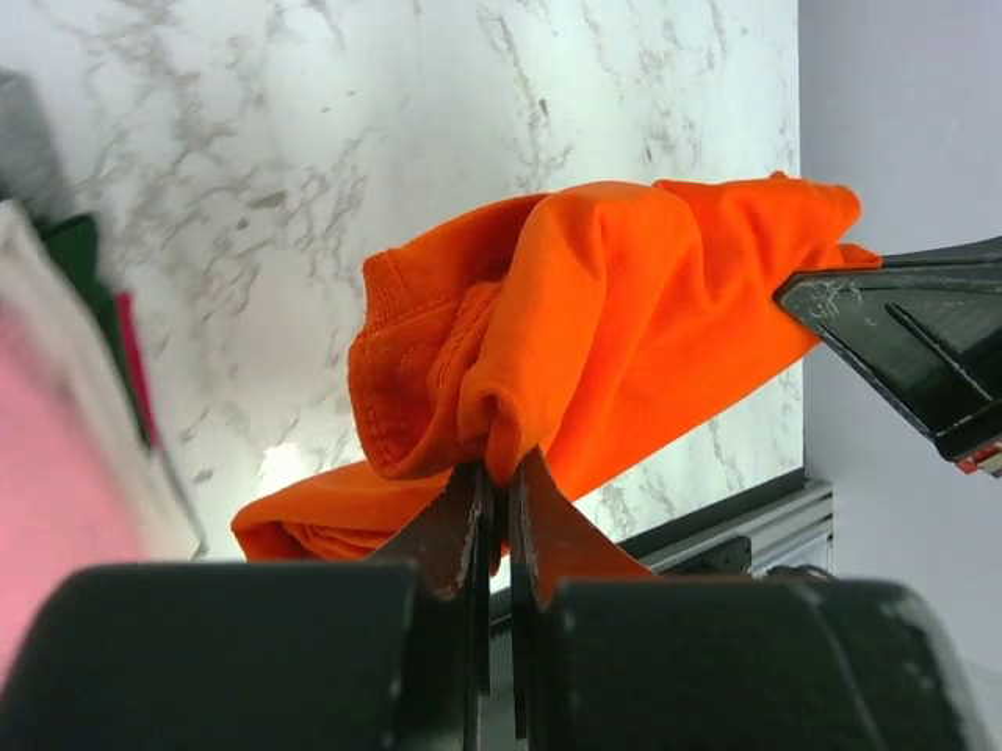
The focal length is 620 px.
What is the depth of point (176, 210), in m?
0.339
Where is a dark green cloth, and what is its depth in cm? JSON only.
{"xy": [71, 241], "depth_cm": 26.5}
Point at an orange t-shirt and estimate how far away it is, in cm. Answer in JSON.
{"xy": [583, 321], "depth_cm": 14.9}
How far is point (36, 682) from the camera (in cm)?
3.1
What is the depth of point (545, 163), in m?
0.497
